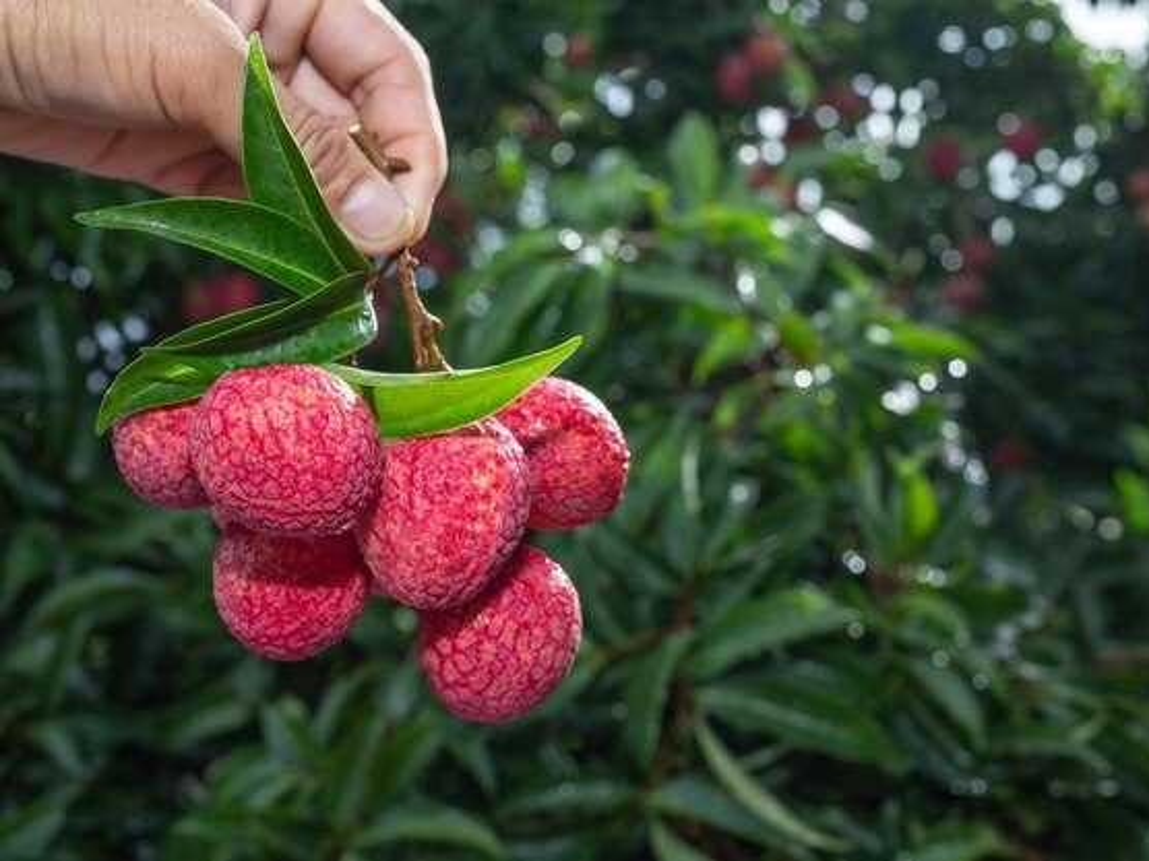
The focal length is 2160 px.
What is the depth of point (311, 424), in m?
0.366
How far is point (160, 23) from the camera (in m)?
0.426
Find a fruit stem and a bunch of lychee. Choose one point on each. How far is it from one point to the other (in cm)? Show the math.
Fruit stem: pixel (406, 273), depth ≈ 38.2 cm
Bunch of lychee: pixel (389, 523), depth ≈ 38.5 cm
Gap across the image ≈ 4.5 cm
Depth gap = 38.5 - 38.2 = 0.3 cm
Total distance = sqrt(gap across the image^2 + depth gap^2) = sqrt(4.5^2 + 0.3^2) = 4.5 cm
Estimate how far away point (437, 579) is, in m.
0.379
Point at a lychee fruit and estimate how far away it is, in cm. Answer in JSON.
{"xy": [286, 451], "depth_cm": 36.5}
